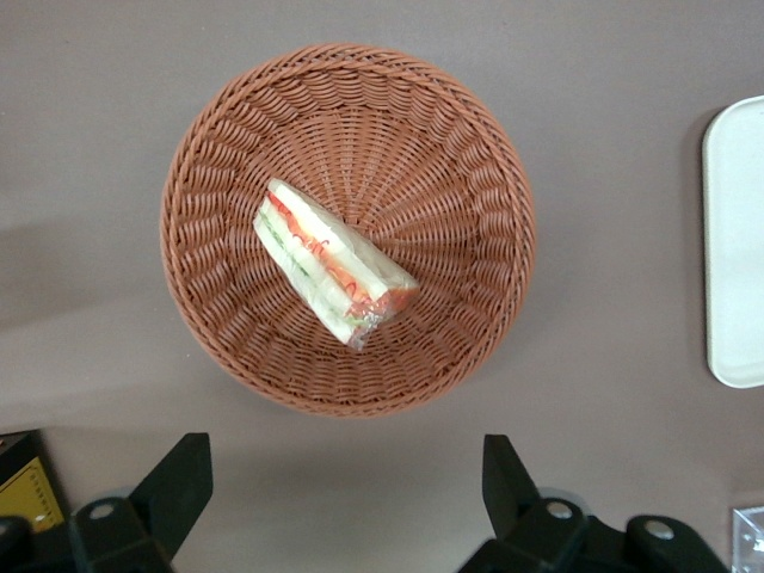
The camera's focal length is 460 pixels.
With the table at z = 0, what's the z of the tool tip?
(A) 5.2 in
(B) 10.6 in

(B)

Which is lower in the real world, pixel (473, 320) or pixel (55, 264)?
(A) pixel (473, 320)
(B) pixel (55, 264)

(B)

